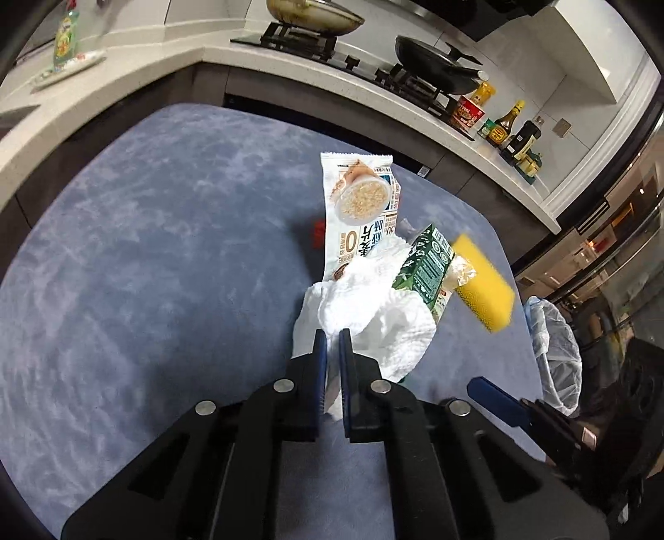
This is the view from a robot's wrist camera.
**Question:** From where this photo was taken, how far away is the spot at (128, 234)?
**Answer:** The spot at (128, 234) sits about 6.8 inches away.

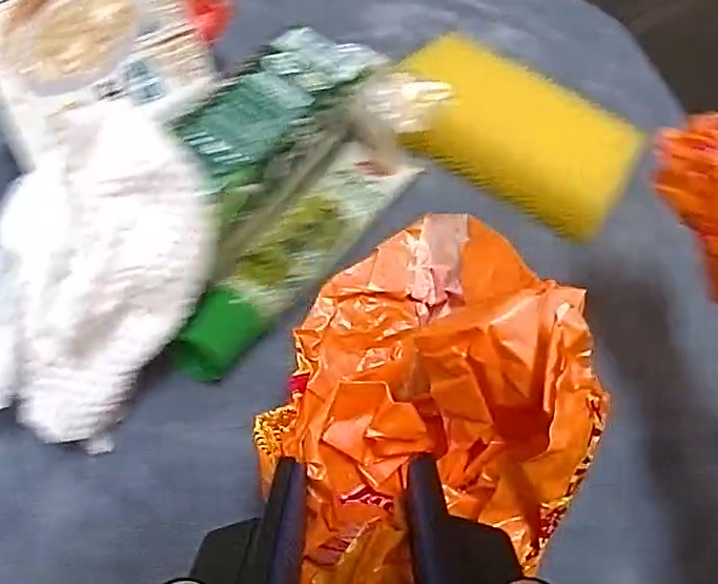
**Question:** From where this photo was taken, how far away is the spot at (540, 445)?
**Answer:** The spot at (540, 445) sits about 4.8 inches away.

